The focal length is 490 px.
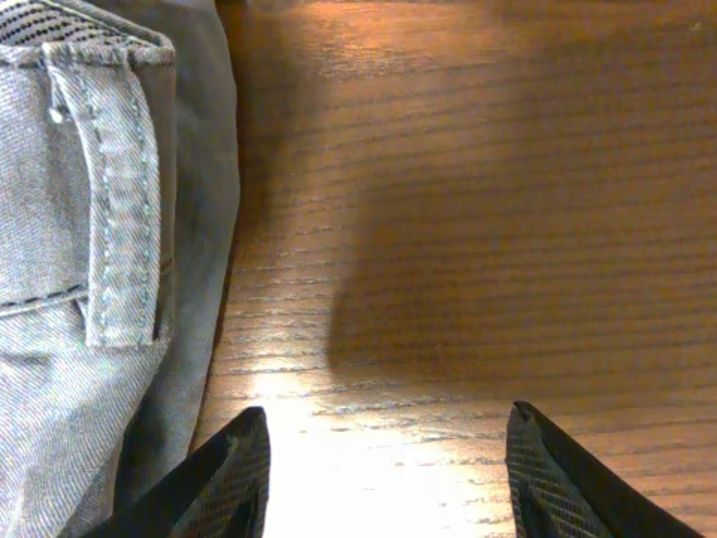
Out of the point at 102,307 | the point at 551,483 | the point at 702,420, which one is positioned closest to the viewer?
the point at 551,483

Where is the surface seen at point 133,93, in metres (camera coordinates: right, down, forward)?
(-0.038, -0.030, 0.084)

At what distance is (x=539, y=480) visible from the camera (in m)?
0.07

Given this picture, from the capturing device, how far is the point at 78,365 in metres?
0.10

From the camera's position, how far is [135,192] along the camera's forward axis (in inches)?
3.42

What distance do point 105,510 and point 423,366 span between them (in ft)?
0.27

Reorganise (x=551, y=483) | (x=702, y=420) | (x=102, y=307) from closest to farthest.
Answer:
(x=551, y=483) → (x=102, y=307) → (x=702, y=420)

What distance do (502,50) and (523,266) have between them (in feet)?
0.19

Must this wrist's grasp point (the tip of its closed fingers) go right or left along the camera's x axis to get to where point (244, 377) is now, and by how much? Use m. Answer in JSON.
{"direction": "left", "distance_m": 0.035}

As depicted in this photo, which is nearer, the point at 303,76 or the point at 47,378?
the point at 47,378

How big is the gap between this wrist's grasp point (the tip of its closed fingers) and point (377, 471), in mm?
38

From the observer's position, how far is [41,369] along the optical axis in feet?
0.31

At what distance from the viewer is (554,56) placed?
0.12m

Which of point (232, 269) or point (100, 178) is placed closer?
point (100, 178)

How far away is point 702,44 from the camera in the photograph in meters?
0.12

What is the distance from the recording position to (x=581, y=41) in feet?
0.40

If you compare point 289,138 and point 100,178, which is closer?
point 100,178

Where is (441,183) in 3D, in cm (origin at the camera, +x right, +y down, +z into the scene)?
(2.2, -2.3, 12.6)

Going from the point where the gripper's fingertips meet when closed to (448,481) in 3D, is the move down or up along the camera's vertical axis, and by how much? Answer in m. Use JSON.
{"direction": "down", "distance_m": 0.021}

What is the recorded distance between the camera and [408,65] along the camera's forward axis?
0.13 metres

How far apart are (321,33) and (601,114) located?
76mm

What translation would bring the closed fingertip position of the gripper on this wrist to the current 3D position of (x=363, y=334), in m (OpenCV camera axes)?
(-0.004, -0.017, 0.033)

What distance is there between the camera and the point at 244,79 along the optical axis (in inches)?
5.18

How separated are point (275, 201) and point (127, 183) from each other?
0.05m

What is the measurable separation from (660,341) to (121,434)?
130 mm

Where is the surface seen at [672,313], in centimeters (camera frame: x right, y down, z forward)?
(8.1, 1.1, 12.0)
